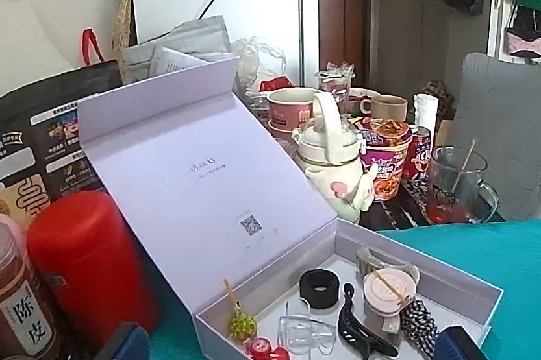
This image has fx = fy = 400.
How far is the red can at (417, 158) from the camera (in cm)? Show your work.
Physical span ~ 9.6 cm
Endpoints: (413, 179), (424, 127)
Apparent span = sqrt((424 - 413)**2 + (179 - 127)**2) = 53 px
Depth = focal length * physical span / apparent span = 400 * 9.6 / 53 = 72.5 cm
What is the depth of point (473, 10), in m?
1.84
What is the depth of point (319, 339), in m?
0.39
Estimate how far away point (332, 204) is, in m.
0.50
